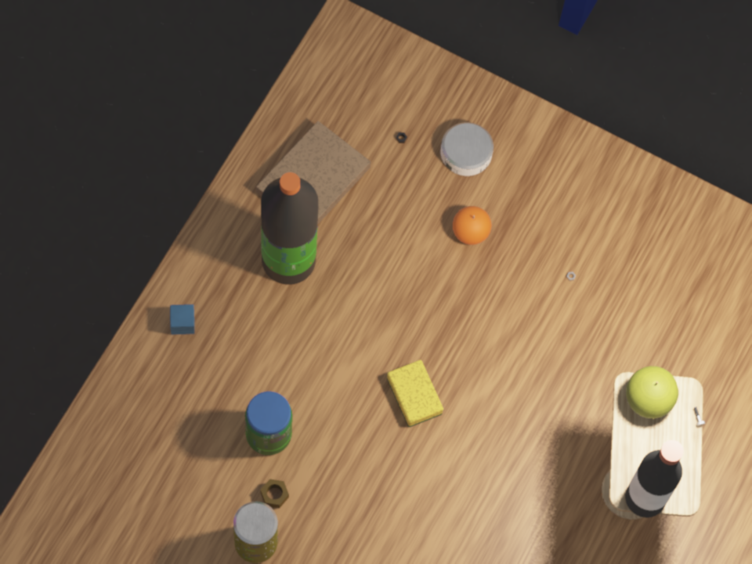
What's the actual width across the can seen at <467, 149>?
The width across the can seen at <467, 149> works out to 0.3 ft.
Check whether the width of the jar is under 0.14 ft.
No
I'm wondering how far the nut seen at <274, 485> is from the bottle seen at <289, 229>.
As the crow flies, the bottle seen at <289, 229> to the nut seen at <274, 485> is 1.3 ft.
